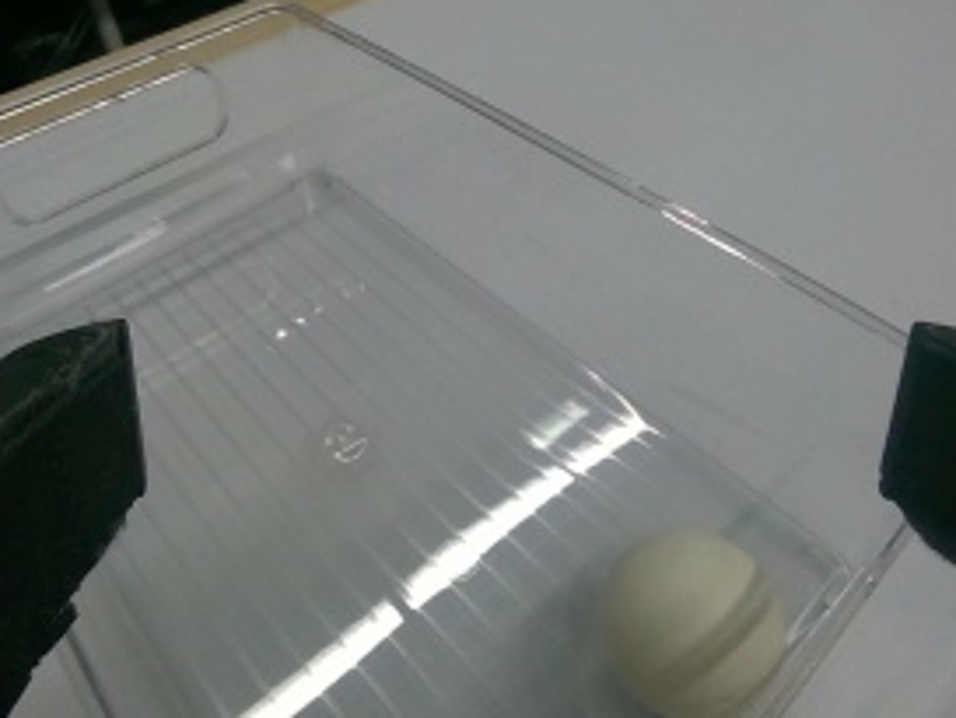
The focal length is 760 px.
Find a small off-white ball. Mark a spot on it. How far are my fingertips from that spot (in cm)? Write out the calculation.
Where the fingertips would meet: pixel (513, 341), depth ≈ 11.2 cm
Small off-white ball: pixel (688, 607), depth ≈ 15.8 cm
Ahead = object depth − fingertip depth = 15.8 − 11.2 = 4.6 cm
Right of the fingertips ≈ 4.1 cm
Down from the fingertips ≈ 5.8 cm
Straight-line distance = √(ahead² + right² + down²) = √(4.6² + 4.1² + 5.8²) = 8.5 cm
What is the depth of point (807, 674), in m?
0.169
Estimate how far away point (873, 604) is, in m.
0.192
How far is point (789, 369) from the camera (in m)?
0.245
